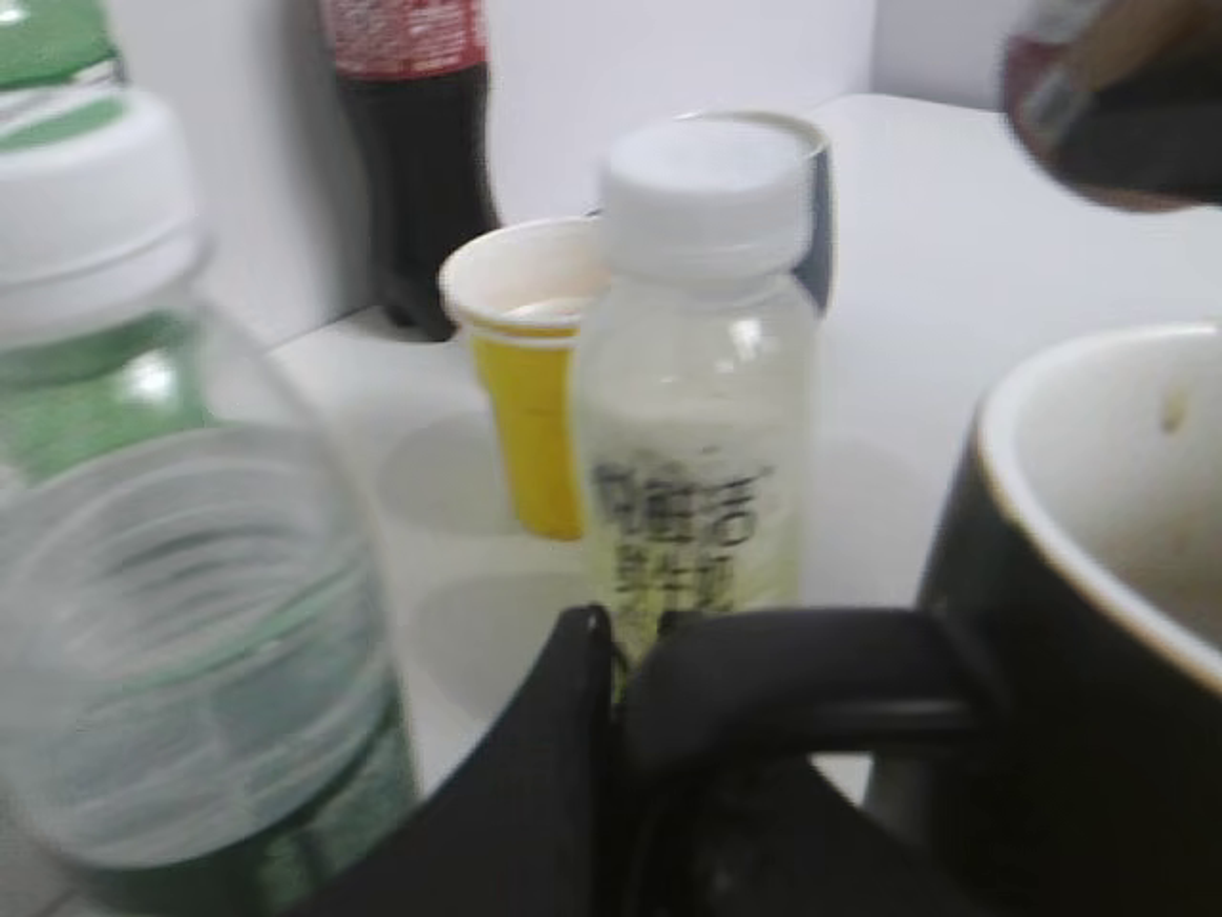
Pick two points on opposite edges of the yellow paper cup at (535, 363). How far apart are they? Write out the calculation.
Physical size: about 10.1 cm
Edges: (512, 227), (565, 542)
Size in the image = sqrt((565 - 512)^2 + (542 - 227)^2) = 319 px
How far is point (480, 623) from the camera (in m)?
0.271
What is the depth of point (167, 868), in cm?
13.3
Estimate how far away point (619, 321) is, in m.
0.183
